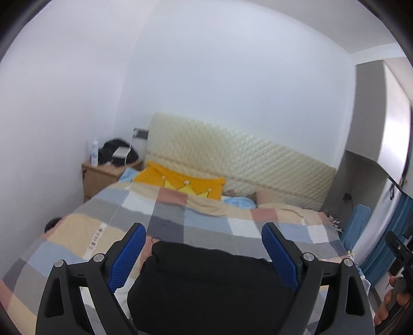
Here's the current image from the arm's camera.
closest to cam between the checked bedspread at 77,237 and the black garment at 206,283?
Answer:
the black garment
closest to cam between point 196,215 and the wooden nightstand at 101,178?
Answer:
point 196,215
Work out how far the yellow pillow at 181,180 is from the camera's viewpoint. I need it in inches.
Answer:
43.5 in
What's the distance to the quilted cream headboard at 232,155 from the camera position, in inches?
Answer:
47.4 in
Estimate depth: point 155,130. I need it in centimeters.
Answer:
120.0 cm
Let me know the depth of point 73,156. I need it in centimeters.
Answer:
91.9 cm
